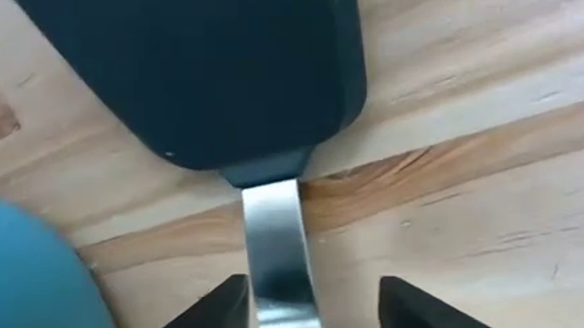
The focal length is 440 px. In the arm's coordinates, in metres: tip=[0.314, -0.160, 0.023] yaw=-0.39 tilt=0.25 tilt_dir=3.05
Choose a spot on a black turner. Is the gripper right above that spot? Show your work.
Black turner: pixel (199, 65)
Going straight down, the gripper lands at: (316, 281)
Error right in the picture ≈ -0.027 m
Error up in the picture ≈ 0.054 m
Picture right, in the arm's axes = (cos(yaw), sin(yaw)) = (cos(-0.39), sin(-0.39)) = (0.925, -0.380)
Picture up, in the arm's axes = (-sin(yaw), cos(yaw)) = (0.380, 0.925)
Move = error right * picture right + error up * picture up = -0.027 * (0.925, -0.380) + 0.054 * (0.380, 0.925) = (-0.004, 0.060) m
Target = tip + move = (0.314, -0.160) + (-0.004, 0.060) = (0.310, -0.100) m
Length of the move = sqrt((-0.004)^2 + 0.060^2) = 0.060 m
Lined up (within 0.02 m)? 0.060 >= 0.02, so no
